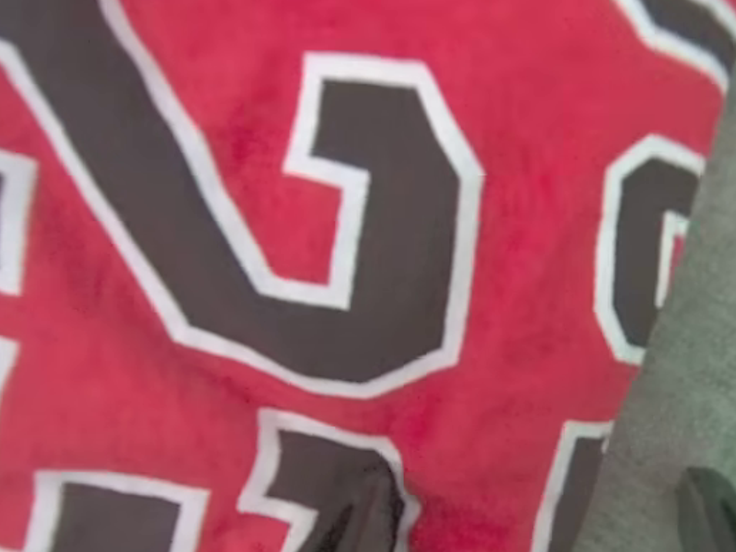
Prompt: How far does the camera sit from the spot at [599, 509]?
Response: Around 93 mm

Prompt: How far does the camera sit from the spot at [672, 341]?
Response: Around 91 mm

Prompt: How far does the camera sit from the spot at [648, 525]?
Response: Around 90 mm

Prompt: How far does the camera sit from the spot at [364, 437]?
Response: Around 99 mm

Prompt: How far does the camera sit from the spot at [609, 462]?
Response: Around 93 mm

